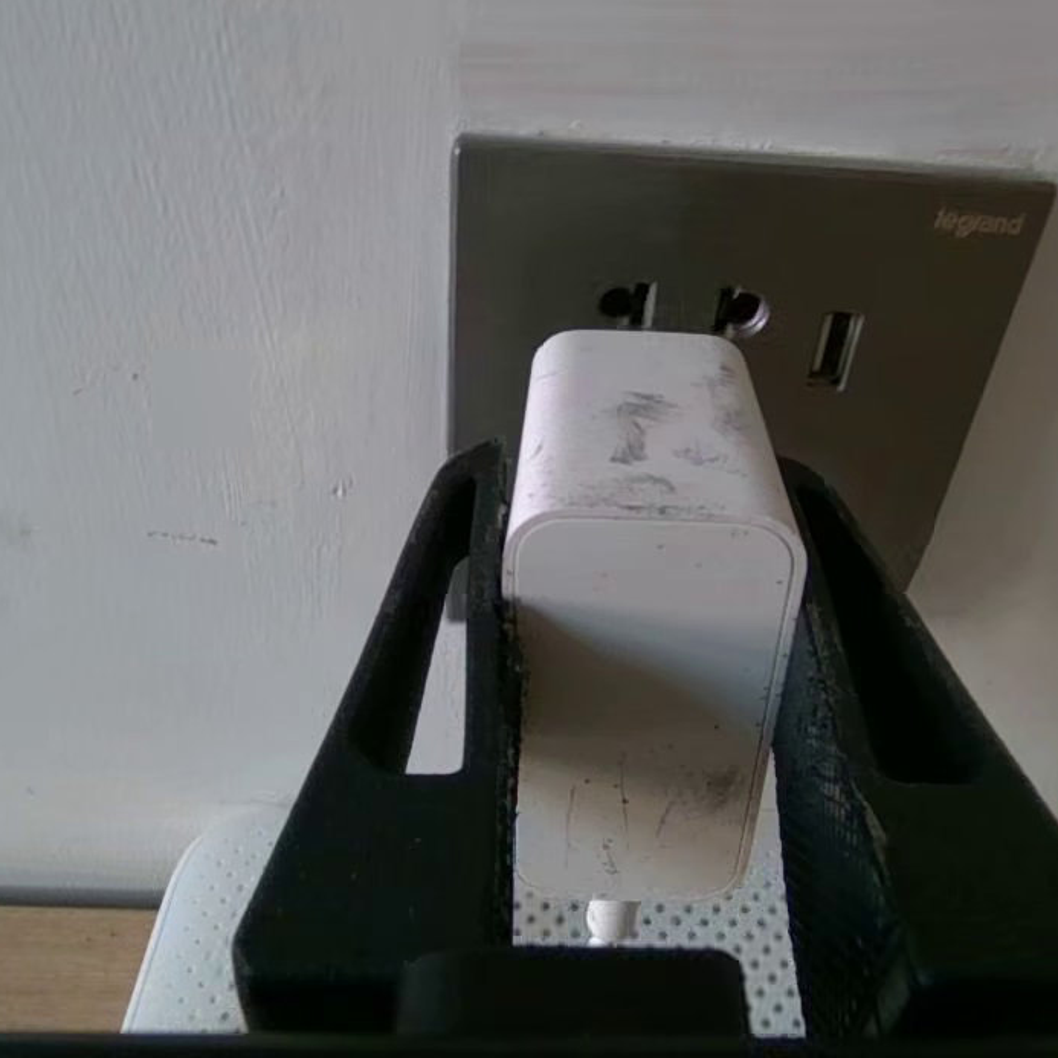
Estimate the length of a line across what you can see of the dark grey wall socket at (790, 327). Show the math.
Actual size ~ 8.9 cm
Opposite edges: (451, 224), (984, 386)
Size in pixels = sqrt((984 - 451)**2 + (386 - 224)**2) = 557 px
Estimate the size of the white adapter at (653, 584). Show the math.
Actual size ~ 7.0 cm
Opposite edges: (640, 901), (664, 334)
Size in pixels = sqrt((664 - 640)**2 + (901 - 334)**2) = 568 px
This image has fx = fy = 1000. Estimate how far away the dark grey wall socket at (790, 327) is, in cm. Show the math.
Depth = focal length * actual size / size in pixels = 1000 * 8.9 / 557 = 16.0 cm
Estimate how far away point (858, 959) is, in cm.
7.5
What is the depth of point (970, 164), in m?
0.153
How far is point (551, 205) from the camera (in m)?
0.145
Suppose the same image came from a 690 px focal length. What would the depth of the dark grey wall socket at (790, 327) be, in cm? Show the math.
Depth = focal length * actual size / size in pixels = 690 * 8.9 / 557 = 11.0 cm
